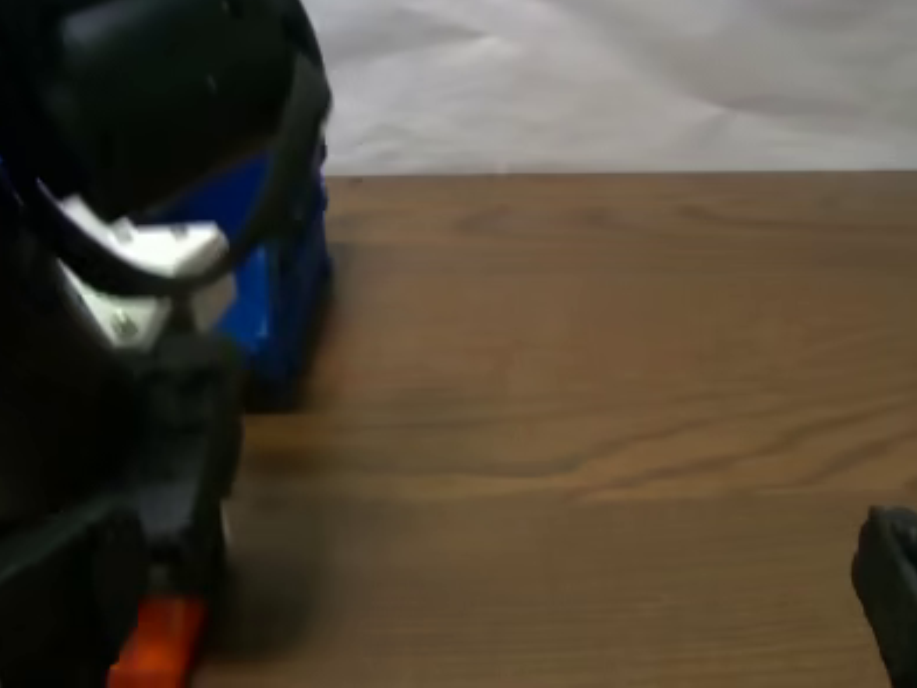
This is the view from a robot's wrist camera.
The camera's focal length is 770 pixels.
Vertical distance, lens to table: 24.6 cm
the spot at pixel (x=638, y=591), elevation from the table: 0.0 cm
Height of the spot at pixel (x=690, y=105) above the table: 5.9 cm
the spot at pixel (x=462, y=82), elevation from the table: 7.6 cm
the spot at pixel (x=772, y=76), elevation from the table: 8.1 cm
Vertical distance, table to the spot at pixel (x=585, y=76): 8.1 cm
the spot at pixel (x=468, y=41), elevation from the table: 10.6 cm
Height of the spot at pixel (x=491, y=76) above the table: 8.1 cm
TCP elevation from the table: 16.9 cm
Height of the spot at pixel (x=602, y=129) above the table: 4.0 cm
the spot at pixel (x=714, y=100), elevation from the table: 6.3 cm
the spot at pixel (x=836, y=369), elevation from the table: 0.0 cm
